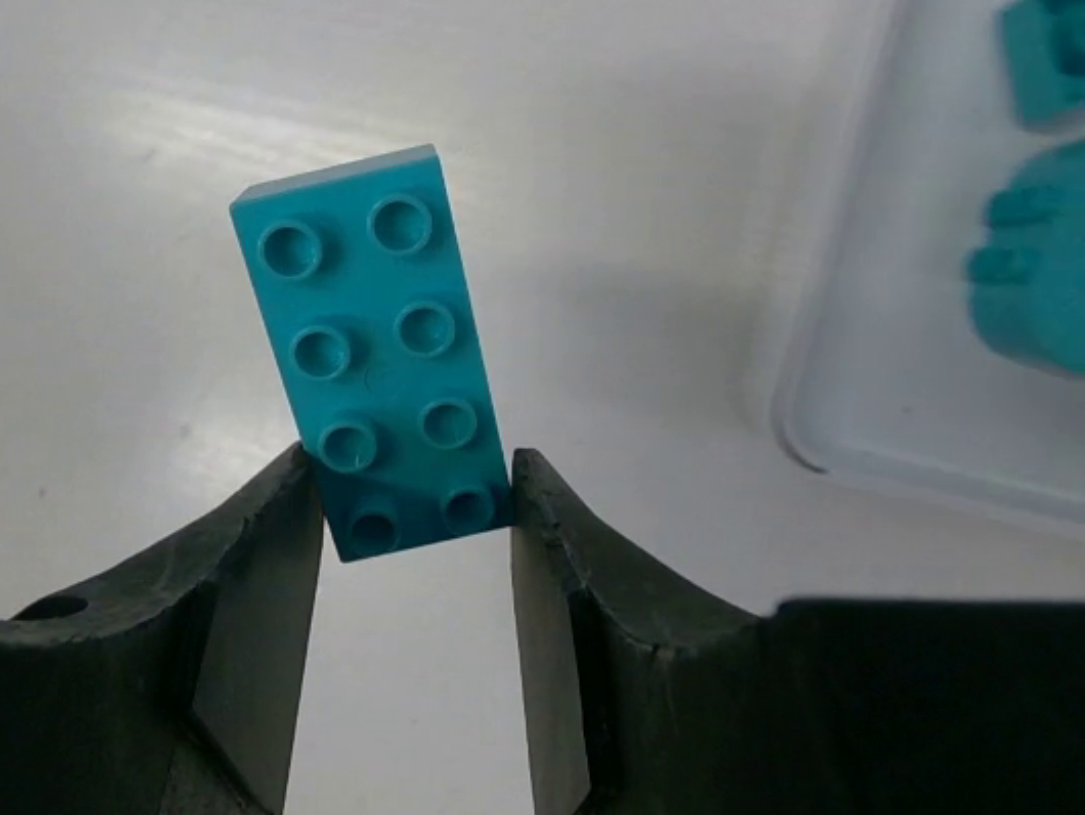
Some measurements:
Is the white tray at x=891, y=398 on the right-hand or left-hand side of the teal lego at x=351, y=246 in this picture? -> right
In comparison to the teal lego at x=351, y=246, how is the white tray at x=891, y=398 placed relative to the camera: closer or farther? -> farther
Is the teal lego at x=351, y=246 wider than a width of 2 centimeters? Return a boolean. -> true
